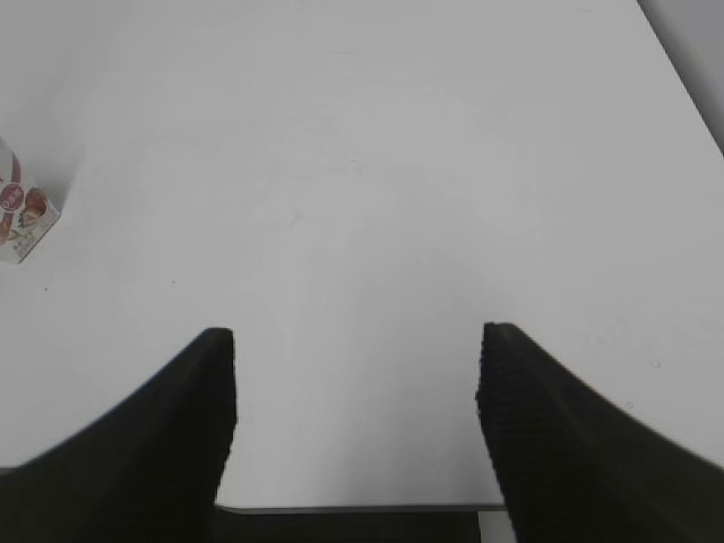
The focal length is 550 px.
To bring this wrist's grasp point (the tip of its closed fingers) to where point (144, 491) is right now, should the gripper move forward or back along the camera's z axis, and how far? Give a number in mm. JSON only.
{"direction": "back", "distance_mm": 48}

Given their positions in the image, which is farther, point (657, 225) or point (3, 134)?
point (3, 134)

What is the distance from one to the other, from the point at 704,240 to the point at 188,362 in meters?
0.412

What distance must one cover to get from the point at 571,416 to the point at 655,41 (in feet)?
1.890

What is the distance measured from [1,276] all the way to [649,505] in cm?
45.3

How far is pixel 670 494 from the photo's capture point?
0.063m

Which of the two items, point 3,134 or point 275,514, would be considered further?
point 3,134

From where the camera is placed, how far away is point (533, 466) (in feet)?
0.302

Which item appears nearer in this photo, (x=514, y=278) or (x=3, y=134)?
(x=514, y=278)

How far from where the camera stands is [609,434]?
77 mm

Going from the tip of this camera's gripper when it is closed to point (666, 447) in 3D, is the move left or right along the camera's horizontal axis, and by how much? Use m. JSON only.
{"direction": "right", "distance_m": 0.041}

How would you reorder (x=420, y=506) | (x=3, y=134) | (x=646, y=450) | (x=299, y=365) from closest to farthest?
(x=646, y=450), (x=420, y=506), (x=299, y=365), (x=3, y=134)

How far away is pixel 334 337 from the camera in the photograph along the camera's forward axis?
366 mm

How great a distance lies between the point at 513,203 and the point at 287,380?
21.8cm

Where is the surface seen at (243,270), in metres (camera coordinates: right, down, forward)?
(-0.088, 0.014, 0.402)

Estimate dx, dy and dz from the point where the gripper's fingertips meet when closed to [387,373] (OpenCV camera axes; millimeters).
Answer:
(15, 52, 228)

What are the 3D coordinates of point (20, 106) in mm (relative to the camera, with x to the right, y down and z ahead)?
(-318, -133, 518)

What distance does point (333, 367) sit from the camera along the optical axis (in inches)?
13.92

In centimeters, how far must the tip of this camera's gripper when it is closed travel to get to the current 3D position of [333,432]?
22.4

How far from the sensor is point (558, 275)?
390 millimetres

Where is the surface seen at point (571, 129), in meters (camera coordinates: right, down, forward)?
(0.177, -0.104, 0.477)

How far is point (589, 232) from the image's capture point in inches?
16.21

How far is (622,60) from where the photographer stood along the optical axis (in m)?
0.530

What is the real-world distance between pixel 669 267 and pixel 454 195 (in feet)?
0.524

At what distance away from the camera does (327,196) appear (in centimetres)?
44.3

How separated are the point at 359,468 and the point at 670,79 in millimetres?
443

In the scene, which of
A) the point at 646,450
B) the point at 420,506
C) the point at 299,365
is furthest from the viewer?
the point at 299,365
